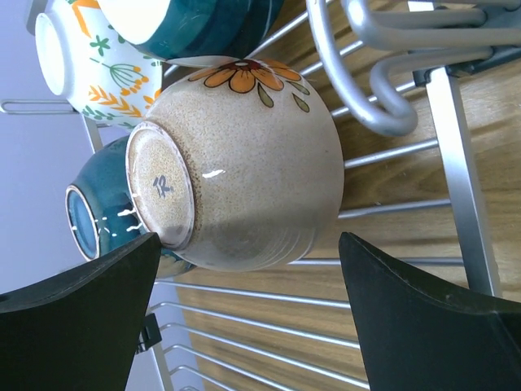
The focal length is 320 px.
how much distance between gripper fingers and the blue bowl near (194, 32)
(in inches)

3.7 in

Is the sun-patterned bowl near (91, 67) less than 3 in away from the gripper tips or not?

no

